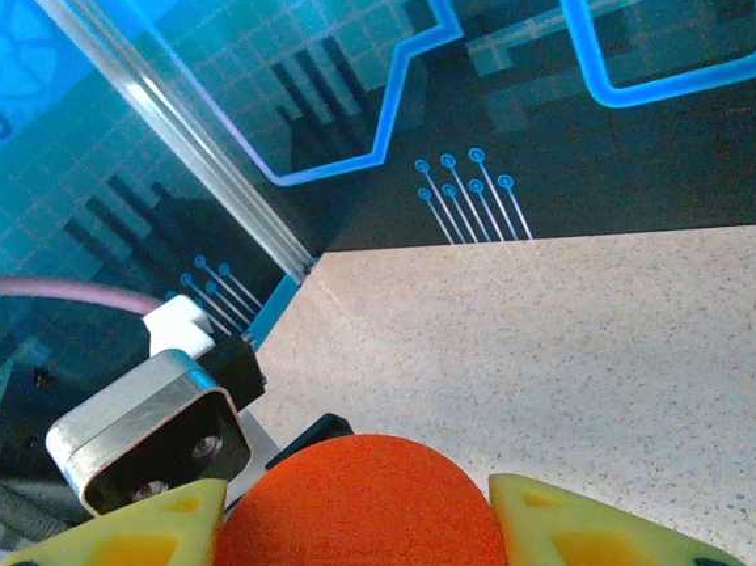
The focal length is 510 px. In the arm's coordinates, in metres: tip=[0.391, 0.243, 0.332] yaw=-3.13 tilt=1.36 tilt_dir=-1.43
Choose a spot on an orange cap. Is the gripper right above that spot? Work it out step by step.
Orange cap: pixel (359, 533)
Spot straight below the gripper: (361, 506)
Error right in the picture: about 0.005 m
Error up in the picture: about -0.009 m
Picture right, in the arm's axes = (cos(yaw), sin(yaw)) = (cos(-3.13), sin(-3.13)) = (-1.000, -0.012)
Picture up, in the arm's axes = (-sin(yaw), cos(yaw)) = (0.012, -1.000)
Move = error right * picture right + error up * picture up = 0.005 * (-1.000, -0.012) + (-0.009) * (0.012, -1.000) = (-0.005, 0.009) m
New position = tip + move = (0.391, 0.243) + (-0.005, 0.009) = (0.386, 0.252) m
Distance to move = sqrt((-0.005)^2 + 0.009^2) = 0.010 m
Lined up (within 0.02 m)? 0.010 < 0.02, so yes
